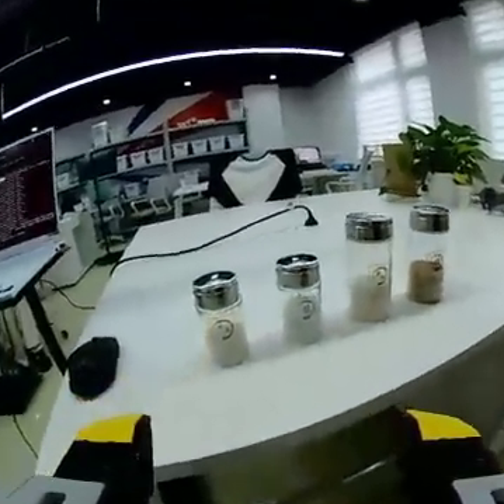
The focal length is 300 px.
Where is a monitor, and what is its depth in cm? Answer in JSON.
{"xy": [308, 153], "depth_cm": 349.4}
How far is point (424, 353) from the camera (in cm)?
27.6
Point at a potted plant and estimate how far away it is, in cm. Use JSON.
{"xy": [445, 149], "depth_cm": 91.4}
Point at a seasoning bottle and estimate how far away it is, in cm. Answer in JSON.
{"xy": [218, 298], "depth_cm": 26.7}
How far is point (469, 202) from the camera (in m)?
0.966
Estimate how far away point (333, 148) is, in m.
4.809
